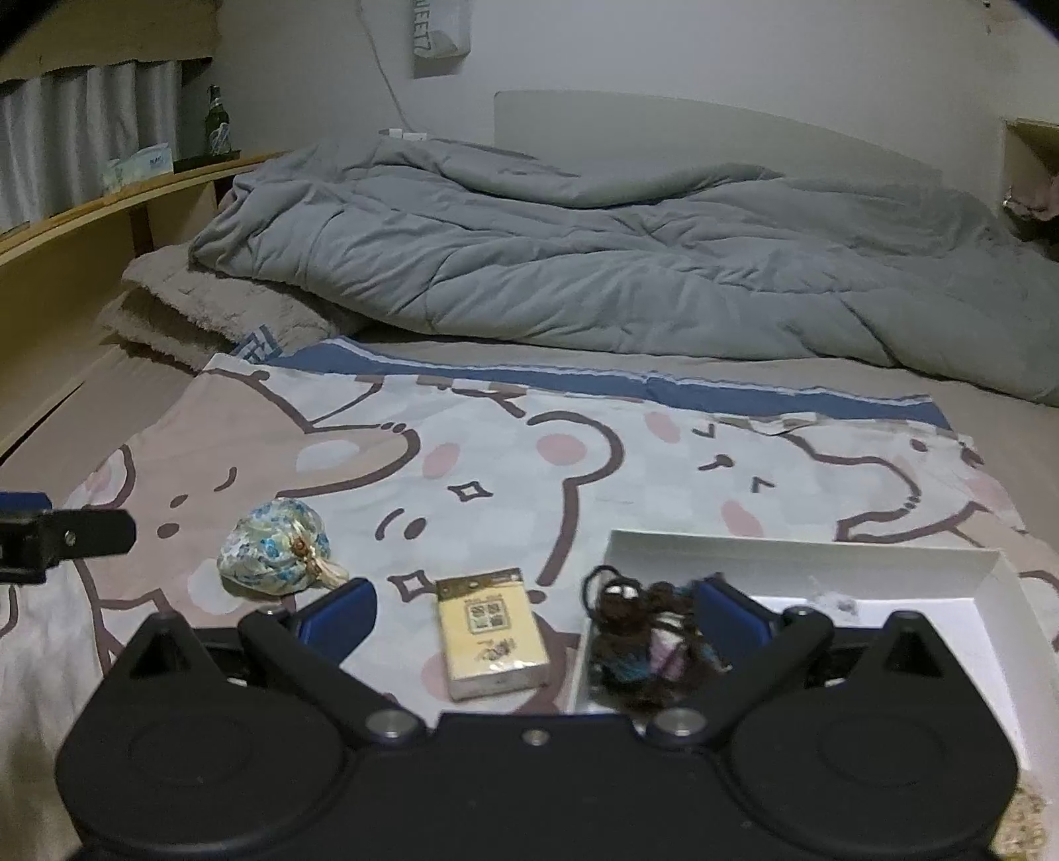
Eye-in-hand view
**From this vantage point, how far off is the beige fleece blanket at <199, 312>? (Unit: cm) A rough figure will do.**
58 centimeters

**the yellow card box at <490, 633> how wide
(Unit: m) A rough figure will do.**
0.05 meters

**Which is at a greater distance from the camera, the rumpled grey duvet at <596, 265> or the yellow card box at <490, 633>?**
The rumpled grey duvet

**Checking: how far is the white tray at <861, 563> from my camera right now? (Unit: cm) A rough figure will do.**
27 centimeters

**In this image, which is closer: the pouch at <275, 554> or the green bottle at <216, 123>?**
The pouch

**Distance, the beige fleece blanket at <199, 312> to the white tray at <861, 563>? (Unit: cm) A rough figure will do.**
84 centimeters

